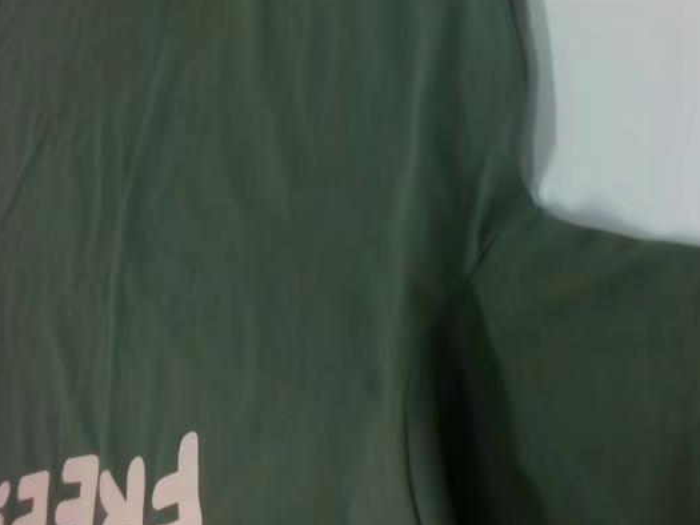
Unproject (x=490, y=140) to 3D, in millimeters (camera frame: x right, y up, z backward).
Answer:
(50, 44, -287)

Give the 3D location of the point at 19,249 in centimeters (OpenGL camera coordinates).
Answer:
(-20.6, 0.8, -51.9)

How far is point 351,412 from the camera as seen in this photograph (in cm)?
29.0

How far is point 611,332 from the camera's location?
0.778 feet

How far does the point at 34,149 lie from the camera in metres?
0.55

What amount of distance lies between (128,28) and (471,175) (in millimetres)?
312

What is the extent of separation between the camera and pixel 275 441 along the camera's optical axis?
31.2 cm

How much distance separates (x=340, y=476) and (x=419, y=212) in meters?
0.10

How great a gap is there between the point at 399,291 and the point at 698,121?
0.11 meters

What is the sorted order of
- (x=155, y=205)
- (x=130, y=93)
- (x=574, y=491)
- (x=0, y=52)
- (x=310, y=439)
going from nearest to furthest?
(x=574, y=491)
(x=310, y=439)
(x=155, y=205)
(x=130, y=93)
(x=0, y=52)

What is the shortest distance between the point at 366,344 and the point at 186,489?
0.11 meters

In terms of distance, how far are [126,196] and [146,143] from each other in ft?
0.10

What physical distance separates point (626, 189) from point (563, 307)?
4.1 cm

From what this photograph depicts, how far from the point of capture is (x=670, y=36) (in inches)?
9.89

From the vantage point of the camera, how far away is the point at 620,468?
0.22 meters

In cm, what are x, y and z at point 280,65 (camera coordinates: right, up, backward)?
(-3.3, 9.4, -38.9)

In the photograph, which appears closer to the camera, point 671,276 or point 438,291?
point 671,276

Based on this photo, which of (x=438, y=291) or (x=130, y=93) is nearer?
(x=438, y=291)

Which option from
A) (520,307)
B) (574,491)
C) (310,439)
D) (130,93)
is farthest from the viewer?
(130,93)

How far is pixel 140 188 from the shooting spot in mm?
442

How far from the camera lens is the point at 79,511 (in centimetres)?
38.7

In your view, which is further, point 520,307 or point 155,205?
point 155,205

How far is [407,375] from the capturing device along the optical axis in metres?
0.28
